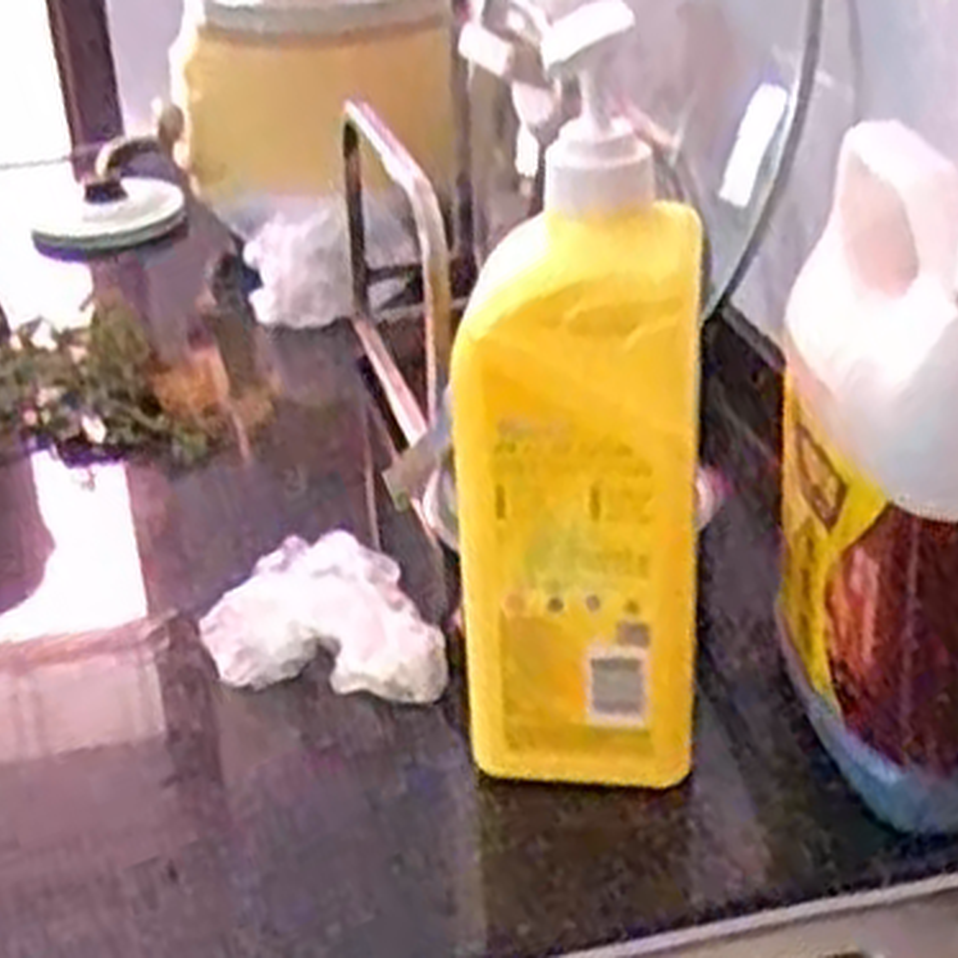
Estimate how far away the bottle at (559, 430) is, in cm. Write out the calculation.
Opposite edges: (584, 148), (571, 783)
Real span ~ 22.8 cm
Span in pixels = sqrt((584 - 571)**2 + (783 - 148)**2) = 635 px
Focal length ~ 1710 px
Distance = focal length * real span / span in pixels = 1710 * 22.8 / 635 = 61.4 cm
